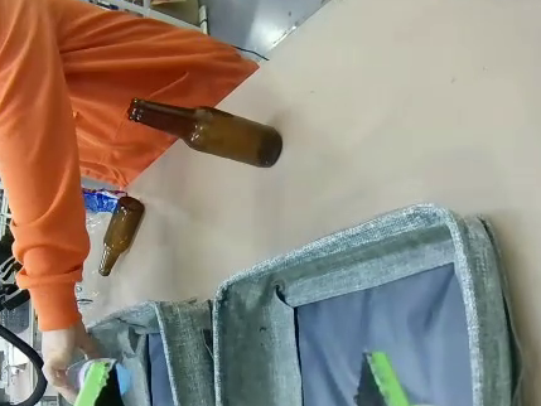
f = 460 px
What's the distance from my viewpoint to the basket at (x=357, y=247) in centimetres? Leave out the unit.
36.8
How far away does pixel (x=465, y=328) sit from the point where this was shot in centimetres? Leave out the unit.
33.1
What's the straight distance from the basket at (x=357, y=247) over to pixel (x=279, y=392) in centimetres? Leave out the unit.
21.1
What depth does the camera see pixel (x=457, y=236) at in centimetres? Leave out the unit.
27.6
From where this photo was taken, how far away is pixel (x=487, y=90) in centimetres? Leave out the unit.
35.7
